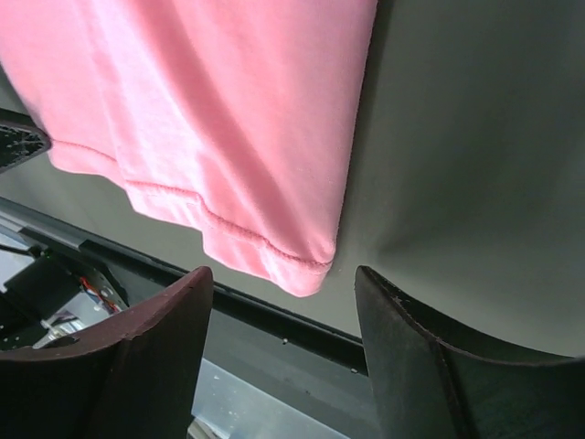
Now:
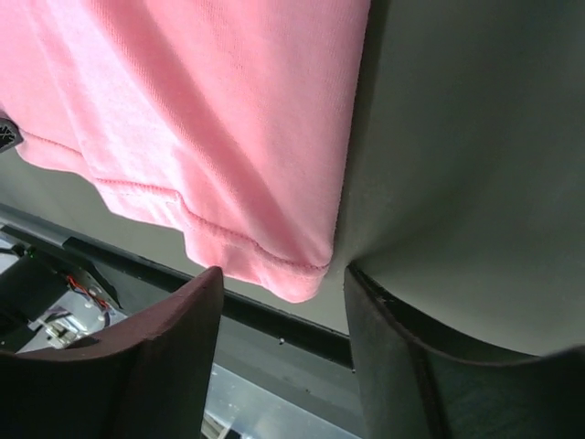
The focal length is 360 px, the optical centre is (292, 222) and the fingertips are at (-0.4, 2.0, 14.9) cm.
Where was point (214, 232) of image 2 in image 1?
[230, 230]
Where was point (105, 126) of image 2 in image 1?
[139, 134]
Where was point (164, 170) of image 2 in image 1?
[188, 174]
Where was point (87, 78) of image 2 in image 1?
[128, 92]
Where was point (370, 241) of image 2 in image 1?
[373, 240]
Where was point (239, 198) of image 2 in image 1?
[253, 198]
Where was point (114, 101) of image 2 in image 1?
[150, 112]
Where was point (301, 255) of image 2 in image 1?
[307, 252]
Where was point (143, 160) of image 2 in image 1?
[169, 164]
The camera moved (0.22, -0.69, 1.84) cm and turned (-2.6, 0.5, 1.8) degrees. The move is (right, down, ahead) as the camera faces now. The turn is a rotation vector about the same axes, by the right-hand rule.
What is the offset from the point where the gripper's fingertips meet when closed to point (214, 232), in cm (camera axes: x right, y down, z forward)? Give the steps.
Match in image 1: (230, 230)
Lens distortion: small
Without the rotation = (230, 230) rotated by (2.6, -0.5, -1.8) degrees = (227, 216)
Disparity in y = 216 - 232 = -16 px
Pixels from centre = 216 - 222 = -6 px
Depth = (focal length * move down - pixels from centre * move ahead) / disparity = (360 * (-0.69) - (-6) * 1.84) / (-16) = (-248.4 - (-11.04)) / (-16) = -237.36 / (-16) = 14.8 cm
Right of the camera = (x - centre x) * depth / focal length = (214 - 292) * 14.8 / 360 = -3.2 cm
Down from the camera = (y - centre y) * depth / focal length = (232 - 222) * 14.8 / 360 = 0.4 cm
Offset = (right, down, depth) - fingertips = (-3.2, 0.4, 14.8) - (-0.4, 2.0, 14.9) = (-2.8, -1.6, -0.1) cm
Between the fingers? maybe
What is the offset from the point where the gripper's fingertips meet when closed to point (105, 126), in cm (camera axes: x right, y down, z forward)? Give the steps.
Match in image 1: (139, 134)
Lens distortion: small
Without the rotation = (139, 134) rotated by (2.6, -0.5, -1.8) degrees = (130, 121)
Disparity in x = 130 - 105 = 25 px
Pixels from centre = 130 - 292 = -162 px
Depth = (focal length * move right - pixels from centre * move ahead) / disparity = (360 * 0.22 - (-162) * 1.84) / 25 = (79.2 - (-298.08)) / 25 = 377.28 / 25 = 15.1 cm
Right of the camera = (x - centre x) * depth / focal length = (105 - 292) * 15.1 / 360 = -7.8 cm
Down from the camera = (y - centre y) * depth / focal length = (126 - 222) * 15.1 / 360 = -4.0 cm
Offset = (right, down, depth) - fingertips = (-7.8, -4.0, 15.1) - (-0.4, 2.0, 14.9) = (-7.4, -6.0, 0.2) cm
Between the fingers? no
